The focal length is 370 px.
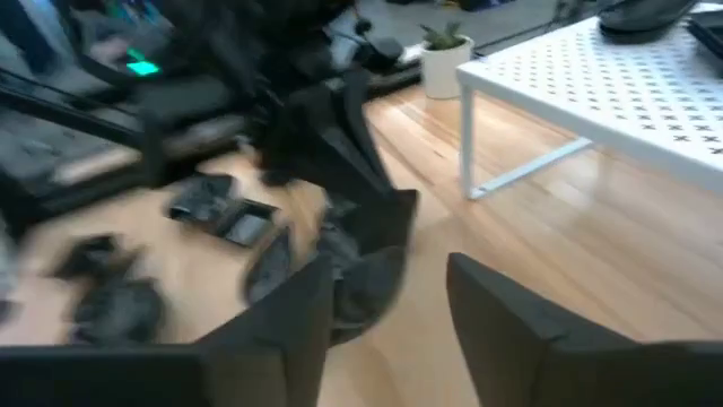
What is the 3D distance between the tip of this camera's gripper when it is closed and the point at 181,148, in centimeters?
10.5

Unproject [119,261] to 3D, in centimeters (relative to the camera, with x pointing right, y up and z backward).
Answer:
(-25.4, -5.8, -38.6)

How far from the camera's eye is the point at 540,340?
0.062 metres

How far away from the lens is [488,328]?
0.080 meters

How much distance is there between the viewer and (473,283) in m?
0.086

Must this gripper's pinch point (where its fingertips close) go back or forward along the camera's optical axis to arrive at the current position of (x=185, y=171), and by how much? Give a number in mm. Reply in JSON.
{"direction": "forward", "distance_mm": 68}

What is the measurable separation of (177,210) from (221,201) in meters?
0.051

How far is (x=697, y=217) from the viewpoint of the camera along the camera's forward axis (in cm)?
32.1

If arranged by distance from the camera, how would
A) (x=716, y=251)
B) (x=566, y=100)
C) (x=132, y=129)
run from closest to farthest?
(x=566, y=100)
(x=716, y=251)
(x=132, y=129)

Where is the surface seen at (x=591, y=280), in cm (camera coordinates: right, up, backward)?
(18.5, -5.9, -29.1)

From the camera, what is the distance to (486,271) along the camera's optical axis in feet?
0.301

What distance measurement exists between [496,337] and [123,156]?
67.3 cm

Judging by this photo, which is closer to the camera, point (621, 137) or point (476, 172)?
point (621, 137)

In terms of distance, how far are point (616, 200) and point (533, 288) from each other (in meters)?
0.142

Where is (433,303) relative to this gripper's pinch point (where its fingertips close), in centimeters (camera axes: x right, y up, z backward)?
(5.0, -6.0, -19.0)

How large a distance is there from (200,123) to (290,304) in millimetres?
115

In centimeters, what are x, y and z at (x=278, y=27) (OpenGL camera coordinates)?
(-4.2, 9.4, -19.1)

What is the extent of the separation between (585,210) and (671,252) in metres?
0.072

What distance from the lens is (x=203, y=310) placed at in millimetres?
334

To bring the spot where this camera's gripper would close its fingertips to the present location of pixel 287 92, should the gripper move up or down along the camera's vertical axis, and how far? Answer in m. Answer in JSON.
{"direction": "up", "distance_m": 0.076}

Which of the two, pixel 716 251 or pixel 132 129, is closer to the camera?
pixel 716 251

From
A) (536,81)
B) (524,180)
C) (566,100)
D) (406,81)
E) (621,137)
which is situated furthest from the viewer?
(406,81)

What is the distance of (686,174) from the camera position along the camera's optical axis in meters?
0.174

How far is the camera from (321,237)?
1.140ft

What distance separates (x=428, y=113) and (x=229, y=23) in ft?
1.306

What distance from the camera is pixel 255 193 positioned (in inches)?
18.32

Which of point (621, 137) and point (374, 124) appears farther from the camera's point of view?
point (374, 124)
